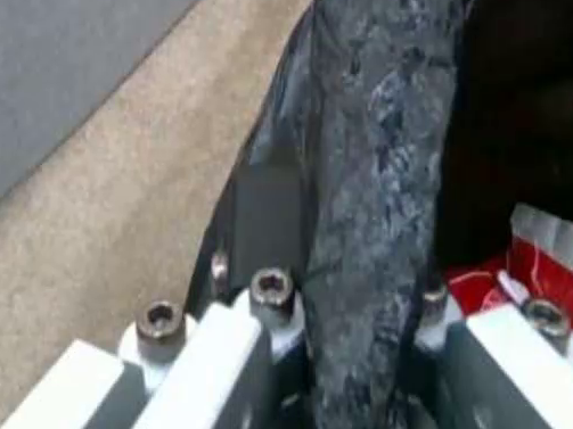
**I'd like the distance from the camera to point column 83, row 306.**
about 20.0 in

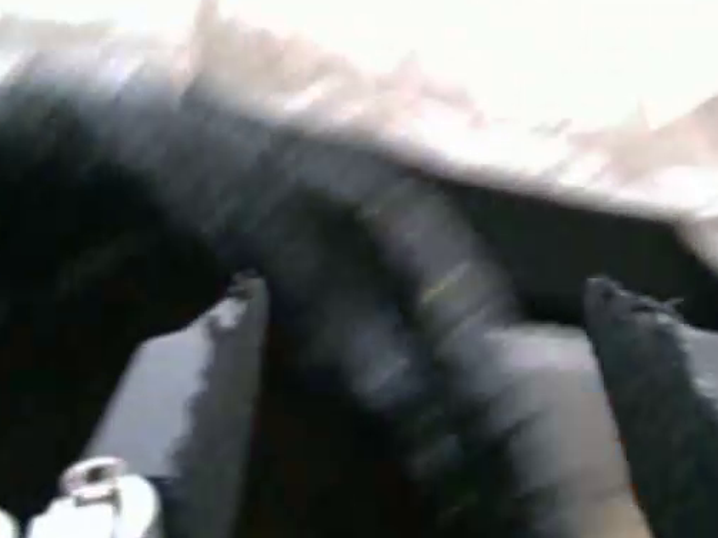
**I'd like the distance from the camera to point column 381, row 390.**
about 8.8 in

